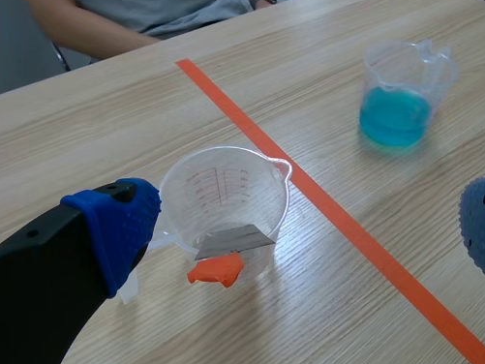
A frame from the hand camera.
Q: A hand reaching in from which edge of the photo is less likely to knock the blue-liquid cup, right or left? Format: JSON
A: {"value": "left"}
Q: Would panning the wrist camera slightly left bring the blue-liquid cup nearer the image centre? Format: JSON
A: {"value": "no"}
